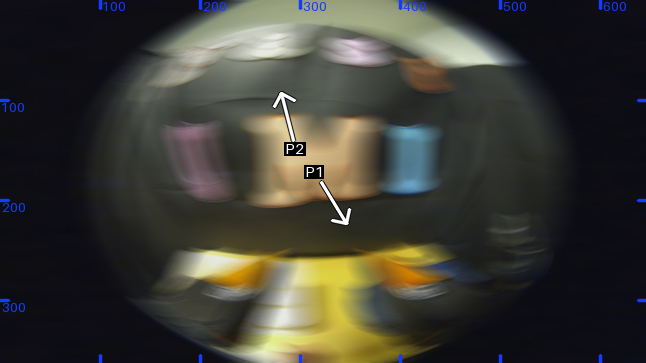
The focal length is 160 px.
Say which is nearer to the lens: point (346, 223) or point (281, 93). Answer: Point (281, 93)
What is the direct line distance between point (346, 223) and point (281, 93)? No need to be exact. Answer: 0.43 m
